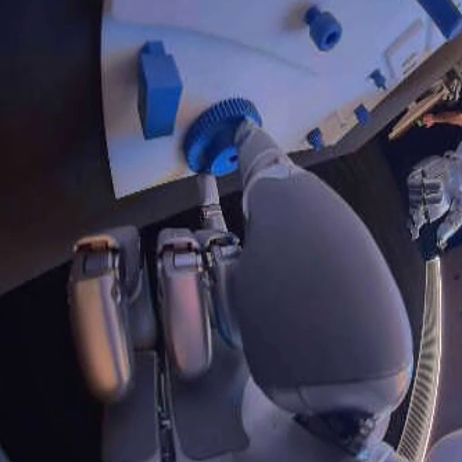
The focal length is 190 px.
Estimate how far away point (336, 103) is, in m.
0.20
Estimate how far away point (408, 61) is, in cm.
16.4
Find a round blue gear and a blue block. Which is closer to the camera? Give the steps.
Round blue gear: at (210, 147), depth ≈ 11.9 cm
Blue block: at (160, 85), depth ≈ 5.0 cm
Depths: 5.0 < 11.9
Answer: blue block
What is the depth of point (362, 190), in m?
1.50
